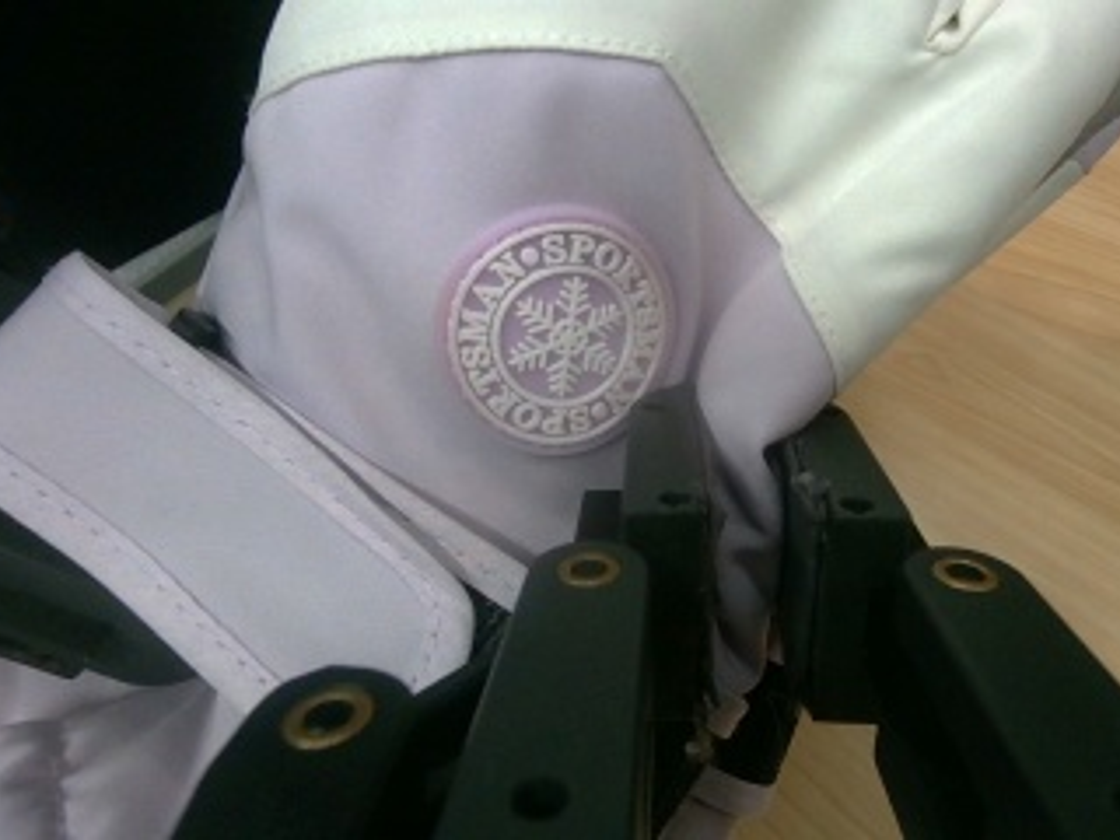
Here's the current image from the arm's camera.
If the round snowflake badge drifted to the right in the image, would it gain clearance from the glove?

no

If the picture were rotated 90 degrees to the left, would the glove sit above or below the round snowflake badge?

above

